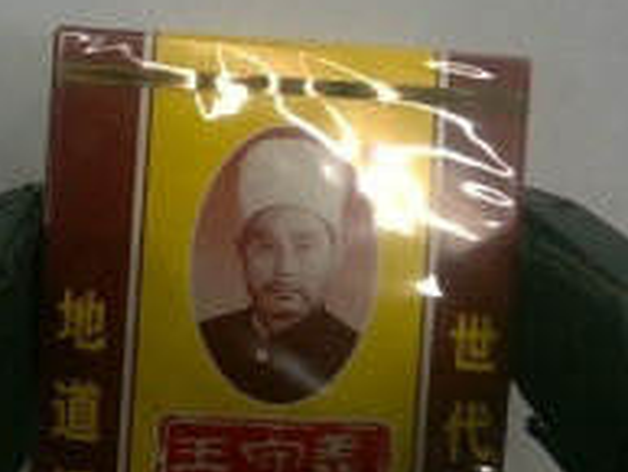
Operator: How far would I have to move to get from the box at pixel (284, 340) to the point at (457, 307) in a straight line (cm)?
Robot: The actual distance between the box at pixel (284, 340) and the point at (457, 307) is close to 2.0 cm.
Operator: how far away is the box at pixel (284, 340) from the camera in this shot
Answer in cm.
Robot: In camera coordinates, the box at pixel (284, 340) has a depth of 8.3 cm.
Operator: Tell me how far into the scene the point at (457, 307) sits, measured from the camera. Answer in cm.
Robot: The z-distance from the camera to the point at (457, 307) is 8.6 cm.
